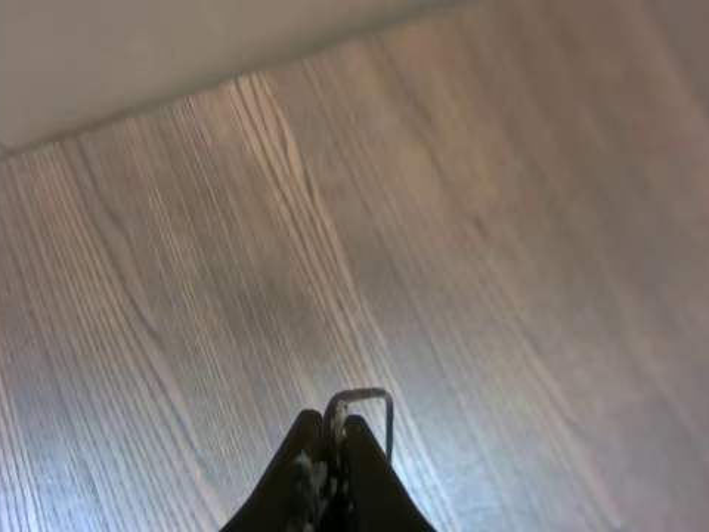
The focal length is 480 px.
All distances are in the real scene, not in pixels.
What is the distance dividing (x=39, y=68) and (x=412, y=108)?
11.70 inches

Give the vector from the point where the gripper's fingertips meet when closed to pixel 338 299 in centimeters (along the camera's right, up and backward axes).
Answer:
(-0.9, 0.6, -30.5)

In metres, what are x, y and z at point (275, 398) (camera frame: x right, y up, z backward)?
(-0.063, -0.105, -0.380)

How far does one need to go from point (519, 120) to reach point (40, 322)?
1.473ft

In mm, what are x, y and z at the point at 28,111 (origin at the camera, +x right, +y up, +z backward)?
(-253, 120, -360)

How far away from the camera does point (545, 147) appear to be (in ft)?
1.474

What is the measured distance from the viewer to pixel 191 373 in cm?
37.6

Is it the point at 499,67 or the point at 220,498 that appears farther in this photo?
the point at 499,67

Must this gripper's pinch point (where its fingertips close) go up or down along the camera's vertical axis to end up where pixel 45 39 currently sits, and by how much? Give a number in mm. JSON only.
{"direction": "up", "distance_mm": 184}

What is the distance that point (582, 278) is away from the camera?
42.9 cm

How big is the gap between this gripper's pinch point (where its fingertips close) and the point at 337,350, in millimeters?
299

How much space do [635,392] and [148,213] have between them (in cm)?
44.0

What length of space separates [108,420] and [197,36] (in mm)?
306

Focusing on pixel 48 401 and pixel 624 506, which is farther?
pixel 624 506

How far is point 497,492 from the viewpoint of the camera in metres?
0.385

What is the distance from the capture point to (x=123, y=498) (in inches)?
13.93

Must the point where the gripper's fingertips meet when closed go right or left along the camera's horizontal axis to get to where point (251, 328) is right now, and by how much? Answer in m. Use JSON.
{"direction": "left", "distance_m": 0.080}

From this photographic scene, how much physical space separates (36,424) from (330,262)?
0.857 feet

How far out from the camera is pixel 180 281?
1.275 feet

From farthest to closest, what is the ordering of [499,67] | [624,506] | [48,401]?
[499,67] > [624,506] > [48,401]

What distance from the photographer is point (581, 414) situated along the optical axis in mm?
405

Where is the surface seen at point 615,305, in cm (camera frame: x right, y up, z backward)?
(22.8, -3.4, -42.7)

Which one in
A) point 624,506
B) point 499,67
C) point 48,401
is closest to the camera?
point 48,401

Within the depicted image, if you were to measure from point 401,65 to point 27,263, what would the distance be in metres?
0.366

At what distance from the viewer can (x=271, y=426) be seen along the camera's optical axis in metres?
0.375

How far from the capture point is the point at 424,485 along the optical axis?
379 millimetres

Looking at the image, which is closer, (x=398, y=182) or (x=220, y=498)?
(x=220, y=498)
